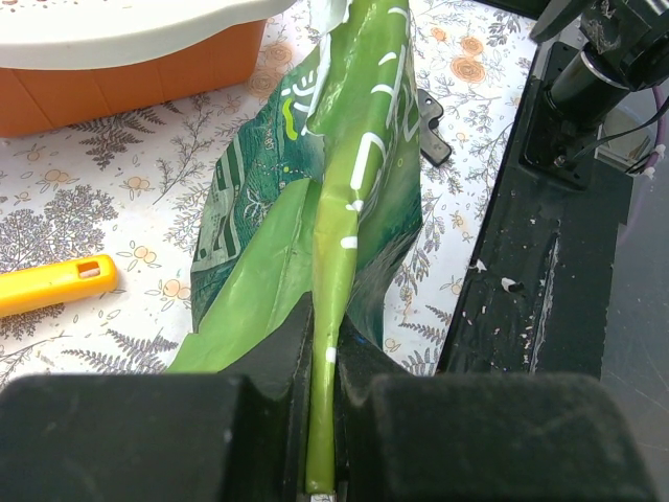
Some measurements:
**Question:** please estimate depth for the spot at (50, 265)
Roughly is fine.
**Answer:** Approximately 26 centimetres.

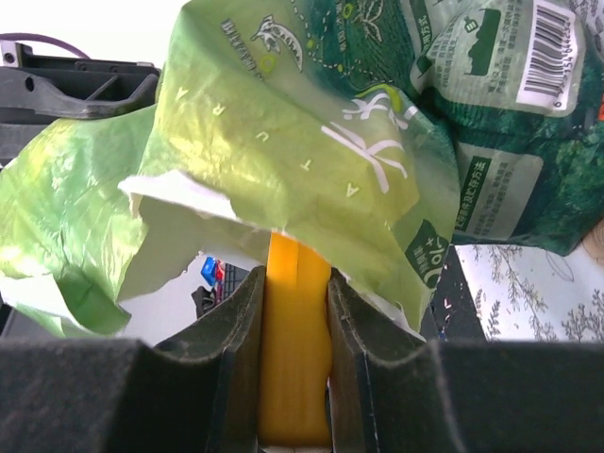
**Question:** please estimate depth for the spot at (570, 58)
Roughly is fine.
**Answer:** Approximately 14 centimetres.

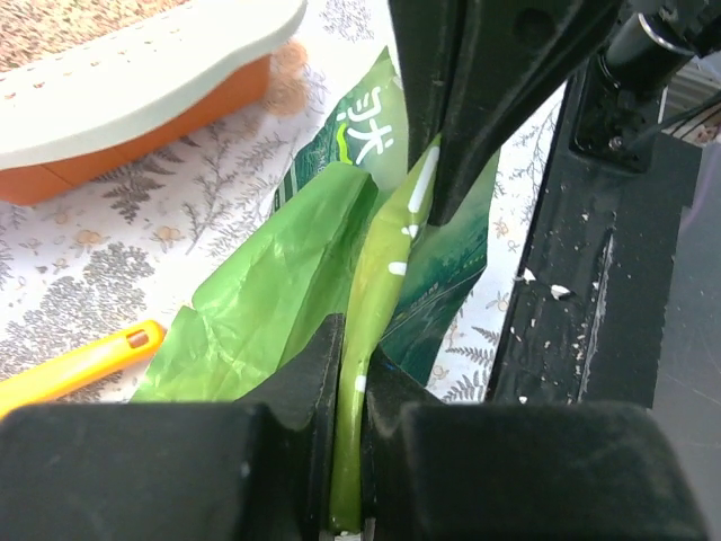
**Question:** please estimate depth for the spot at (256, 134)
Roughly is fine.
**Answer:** Approximately 37 centimetres.

